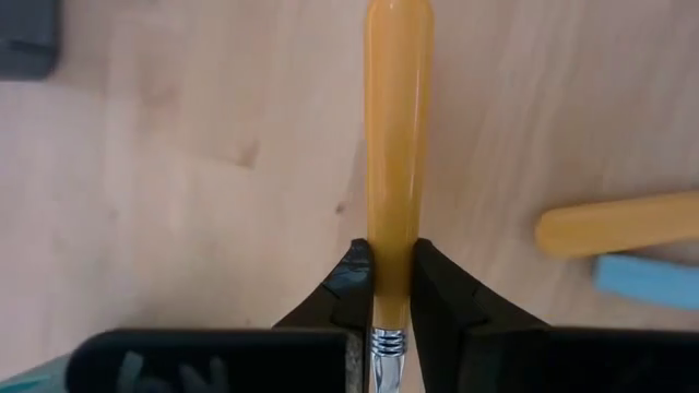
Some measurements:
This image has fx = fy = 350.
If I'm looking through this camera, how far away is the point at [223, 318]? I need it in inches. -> 7.3 inches.
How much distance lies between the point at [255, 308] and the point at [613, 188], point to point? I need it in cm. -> 16.4 centimetres.
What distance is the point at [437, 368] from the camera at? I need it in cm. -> 7.5 centimetres.
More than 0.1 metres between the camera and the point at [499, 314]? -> No.
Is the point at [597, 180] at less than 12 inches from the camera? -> Yes.
